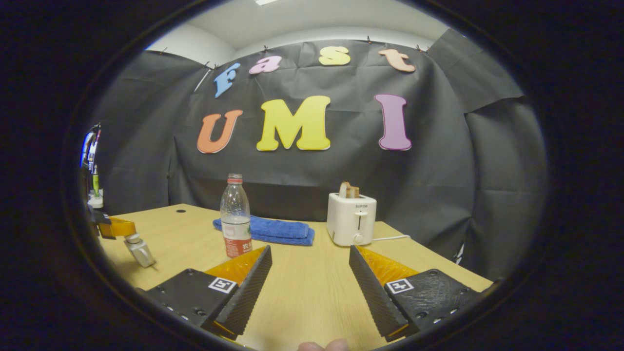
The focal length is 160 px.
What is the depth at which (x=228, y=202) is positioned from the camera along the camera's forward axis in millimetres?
272

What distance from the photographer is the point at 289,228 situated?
0.545 metres

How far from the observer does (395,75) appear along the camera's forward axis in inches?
24.28

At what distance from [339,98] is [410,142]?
1.383ft

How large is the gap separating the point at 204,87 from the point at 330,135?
126.9cm

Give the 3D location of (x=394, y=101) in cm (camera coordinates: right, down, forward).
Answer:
(40.2, -44.2, 60.8)

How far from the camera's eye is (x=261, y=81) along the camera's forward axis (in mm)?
772

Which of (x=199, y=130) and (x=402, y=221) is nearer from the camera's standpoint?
(x=402, y=221)

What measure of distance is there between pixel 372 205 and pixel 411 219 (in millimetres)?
355

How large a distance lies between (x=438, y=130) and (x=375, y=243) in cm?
66.8

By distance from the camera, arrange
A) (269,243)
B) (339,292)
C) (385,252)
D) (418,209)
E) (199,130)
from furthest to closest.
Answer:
(199,130)
(418,209)
(269,243)
(385,252)
(339,292)

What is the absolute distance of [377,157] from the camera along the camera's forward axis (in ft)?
2.079

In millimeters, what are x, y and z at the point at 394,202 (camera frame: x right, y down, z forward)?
(367, 117, 631)

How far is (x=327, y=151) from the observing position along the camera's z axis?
67.4 cm

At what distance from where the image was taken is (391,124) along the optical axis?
0.611m

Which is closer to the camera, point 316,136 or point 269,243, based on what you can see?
point 269,243

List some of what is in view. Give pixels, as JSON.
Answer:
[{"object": "teapot", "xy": [140, 249]}]

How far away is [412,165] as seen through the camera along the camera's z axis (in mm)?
596
